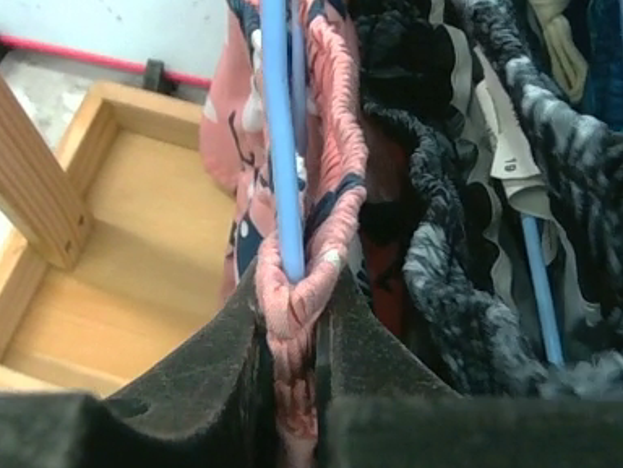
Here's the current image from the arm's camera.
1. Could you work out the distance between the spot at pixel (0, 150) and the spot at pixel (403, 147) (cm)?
29.2 cm
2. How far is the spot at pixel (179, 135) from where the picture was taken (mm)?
558 mm
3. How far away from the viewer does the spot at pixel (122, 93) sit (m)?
0.539 m
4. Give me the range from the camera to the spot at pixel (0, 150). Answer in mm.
397 mm
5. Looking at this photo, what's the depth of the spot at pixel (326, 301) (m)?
0.114 m
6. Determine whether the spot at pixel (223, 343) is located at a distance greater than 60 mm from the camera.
yes
